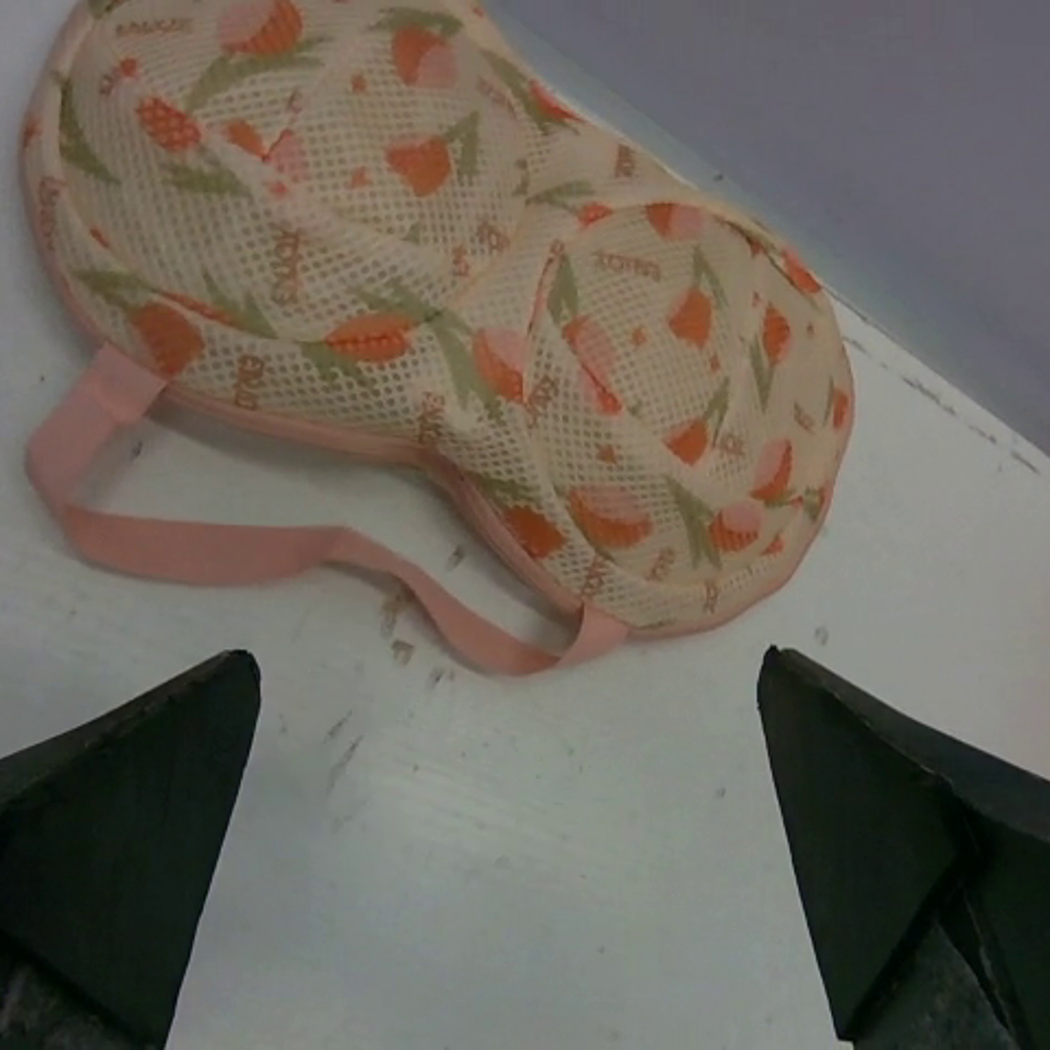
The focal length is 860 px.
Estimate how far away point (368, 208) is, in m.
0.25
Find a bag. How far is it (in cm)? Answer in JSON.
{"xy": [327, 228], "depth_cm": 24.1}
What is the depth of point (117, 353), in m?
0.24
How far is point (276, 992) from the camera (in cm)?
24.1
